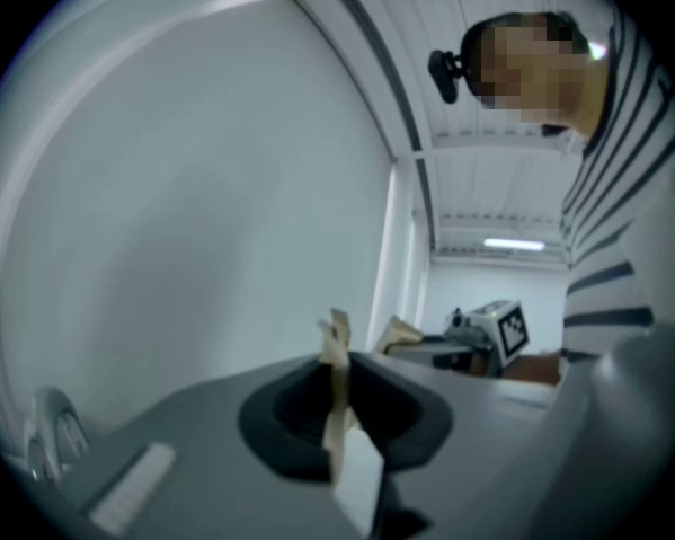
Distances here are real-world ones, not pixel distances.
the spot at pixel 428,209 to the spot at pixel 413,354 straight line	290.9 cm.
depth to the spot at pixel 391,298	118.3 cm.
more distant of the spot at pixel 317,336 / the spot at pixel 428,209	The spot at pixel 428,209.
